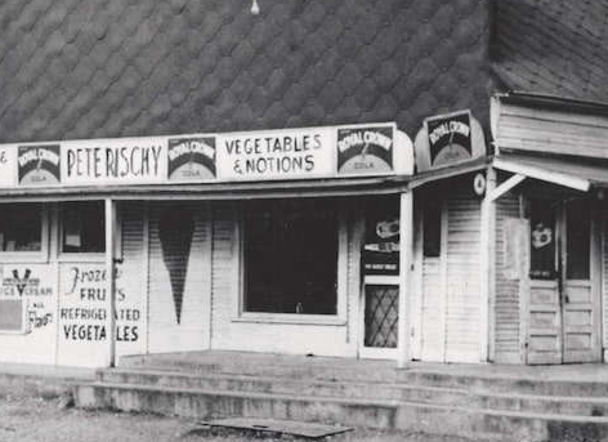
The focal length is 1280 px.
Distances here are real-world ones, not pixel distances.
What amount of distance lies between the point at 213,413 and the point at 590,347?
16.2 ft

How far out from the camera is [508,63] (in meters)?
15.9

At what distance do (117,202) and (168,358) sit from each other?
2.84 meters

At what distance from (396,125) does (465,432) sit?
141 inches

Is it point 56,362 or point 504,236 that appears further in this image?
point 56,362

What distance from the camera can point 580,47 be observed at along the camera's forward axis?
17371 millimetres

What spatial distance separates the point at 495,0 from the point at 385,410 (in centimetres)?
527

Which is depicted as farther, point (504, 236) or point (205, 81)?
point (205, 81)

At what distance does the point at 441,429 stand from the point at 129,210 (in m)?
6.77

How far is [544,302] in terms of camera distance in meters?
15.8

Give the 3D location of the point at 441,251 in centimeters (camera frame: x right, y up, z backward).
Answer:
(170, -38, -1580)

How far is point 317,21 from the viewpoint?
17.1 metres

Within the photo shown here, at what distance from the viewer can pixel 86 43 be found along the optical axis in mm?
19251

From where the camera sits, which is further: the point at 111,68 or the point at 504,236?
the point at 111,68

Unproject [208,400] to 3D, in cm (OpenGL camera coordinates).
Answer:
(-111, -207, -1492)

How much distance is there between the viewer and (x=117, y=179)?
17.0 metres

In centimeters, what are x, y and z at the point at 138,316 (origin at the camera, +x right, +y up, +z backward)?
(-234, -135, -1817)

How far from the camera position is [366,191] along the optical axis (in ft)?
48.2

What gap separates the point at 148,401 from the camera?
15399mm

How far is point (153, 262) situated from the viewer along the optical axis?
18.2 meters

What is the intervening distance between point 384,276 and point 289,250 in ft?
5.03
